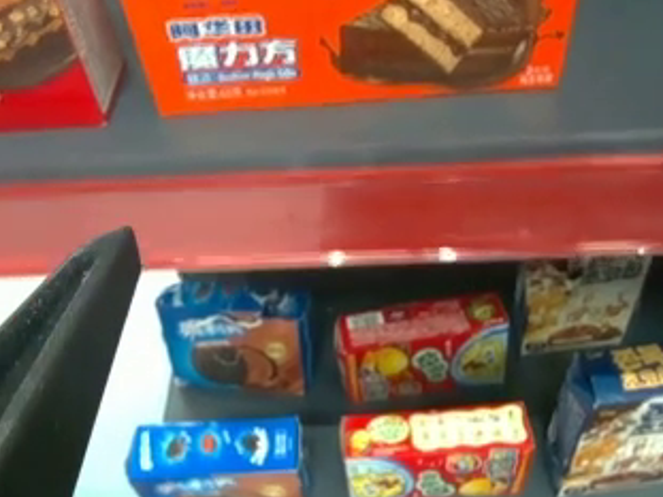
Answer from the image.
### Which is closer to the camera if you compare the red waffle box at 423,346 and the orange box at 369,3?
the orange box

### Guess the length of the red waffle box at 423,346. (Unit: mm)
142 mm

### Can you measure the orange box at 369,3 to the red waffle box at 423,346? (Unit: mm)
370 mm

